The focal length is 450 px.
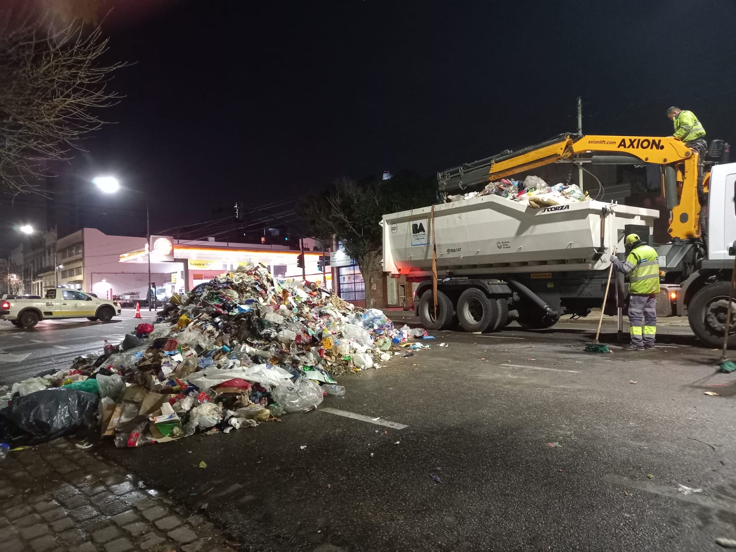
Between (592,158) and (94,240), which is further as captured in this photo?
(94,240)

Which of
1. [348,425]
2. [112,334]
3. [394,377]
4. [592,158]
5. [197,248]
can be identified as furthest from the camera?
[197,248]

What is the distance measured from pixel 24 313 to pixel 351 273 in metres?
14.4

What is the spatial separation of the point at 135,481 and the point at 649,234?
347 inches

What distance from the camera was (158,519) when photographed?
8.29 ft

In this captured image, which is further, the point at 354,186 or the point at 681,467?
the point at 354,186

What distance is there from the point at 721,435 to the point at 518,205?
19.4 ft

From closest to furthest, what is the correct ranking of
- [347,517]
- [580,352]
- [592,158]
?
[347,517] < [580,352] < [592,158]

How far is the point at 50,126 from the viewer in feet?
14.9

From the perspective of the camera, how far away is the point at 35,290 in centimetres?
6881

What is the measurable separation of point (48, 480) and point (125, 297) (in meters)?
43.1

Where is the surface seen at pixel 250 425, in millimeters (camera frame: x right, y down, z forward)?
(-1065, 1362, 4113)

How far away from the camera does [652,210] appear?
8.24 meters

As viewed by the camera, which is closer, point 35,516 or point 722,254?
point 35,516

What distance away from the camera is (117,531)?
2.42 m

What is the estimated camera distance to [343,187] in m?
18.9

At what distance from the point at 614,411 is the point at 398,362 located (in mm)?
3462

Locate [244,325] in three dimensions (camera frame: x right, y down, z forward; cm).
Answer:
(-177, 71, 647)

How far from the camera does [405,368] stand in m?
6.46

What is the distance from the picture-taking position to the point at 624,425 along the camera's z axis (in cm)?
366

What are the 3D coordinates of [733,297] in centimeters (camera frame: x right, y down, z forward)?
(516, 30, 639)

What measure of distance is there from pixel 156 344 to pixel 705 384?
611 cm

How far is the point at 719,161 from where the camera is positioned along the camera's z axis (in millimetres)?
7582
